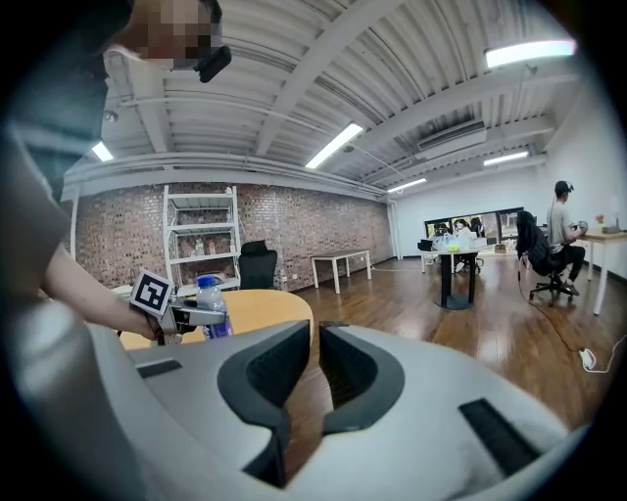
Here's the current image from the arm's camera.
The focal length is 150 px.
Q: Can you tell me whether the bottle at (217, 327) or the spot at pixel (423, 147) is closer to the camera? Reply in plain English.
A: The bottle at (217, 327) sits closer.
Q: Camera distance of the spot at pixel (183, 179)? Reply in plain English.
A: Depth: 6.1 feet.
Q: Is the spot at pixel (395, 196) more distant from the camera than 30 feet? Reply YES or NO.
A: NO
